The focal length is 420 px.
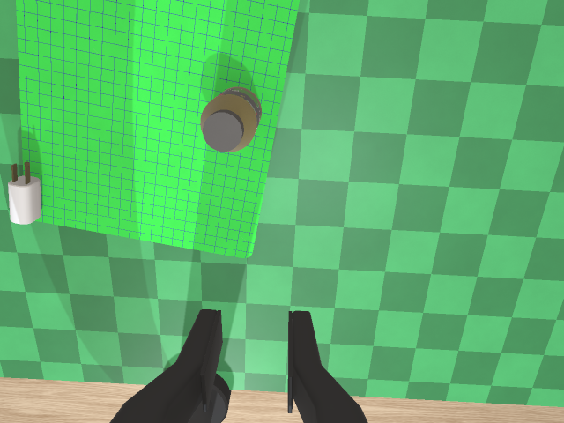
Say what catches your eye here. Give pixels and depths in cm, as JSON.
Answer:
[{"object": "bottle", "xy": [231, 119], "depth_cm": 31.6}, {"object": "plug", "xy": [24, 196], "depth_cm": 42.2}]

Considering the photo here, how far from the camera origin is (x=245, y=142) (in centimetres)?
34.7

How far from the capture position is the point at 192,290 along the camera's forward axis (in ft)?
1.63

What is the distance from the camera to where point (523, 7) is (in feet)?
1.24

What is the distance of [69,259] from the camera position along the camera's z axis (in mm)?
484

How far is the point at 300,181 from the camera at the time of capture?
1.452ft

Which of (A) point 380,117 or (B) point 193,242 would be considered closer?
(A) point 380,117

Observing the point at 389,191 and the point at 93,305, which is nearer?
the point at 389,191

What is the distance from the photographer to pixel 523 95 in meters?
0.41

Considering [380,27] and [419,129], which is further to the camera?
[419,129]

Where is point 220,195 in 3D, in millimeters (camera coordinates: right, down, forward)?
(-65, -17, 447)

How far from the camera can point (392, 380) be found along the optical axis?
540 mm

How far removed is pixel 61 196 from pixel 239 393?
1.44 meters

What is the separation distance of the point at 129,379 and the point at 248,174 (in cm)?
32.3

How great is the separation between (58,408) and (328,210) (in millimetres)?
1803

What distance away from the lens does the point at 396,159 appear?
1.417 ft

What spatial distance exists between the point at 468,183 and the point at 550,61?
5.20 inches

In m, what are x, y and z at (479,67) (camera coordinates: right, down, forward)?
(0.185, -0.135, 0.397)
